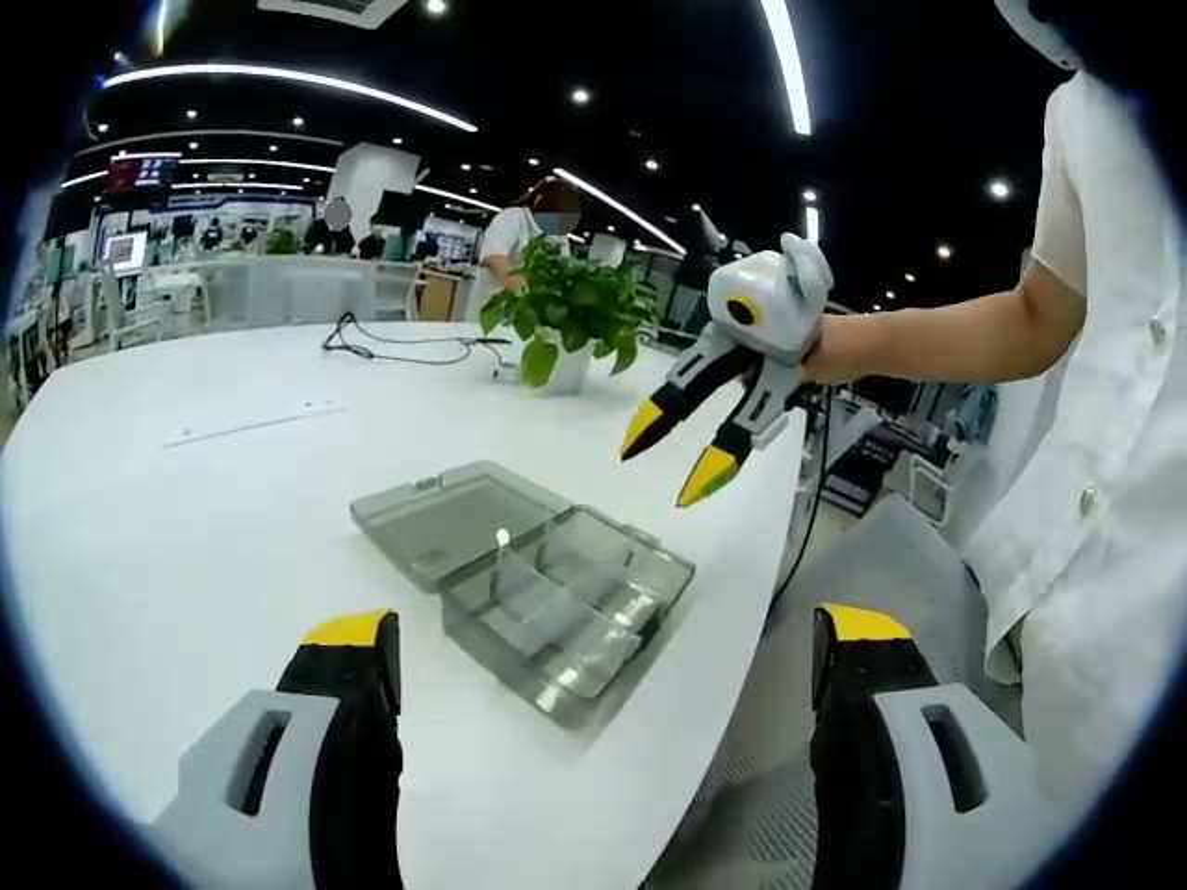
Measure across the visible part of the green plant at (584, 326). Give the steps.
Physical span ≈ 25.6 cm
Edge pixels: (528, 286), (633, 362)
Span in pixels = √((633 - 528)² + (362 - 286)²) = 130 px
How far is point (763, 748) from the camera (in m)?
0.189
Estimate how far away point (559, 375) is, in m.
0.755
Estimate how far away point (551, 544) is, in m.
0.314
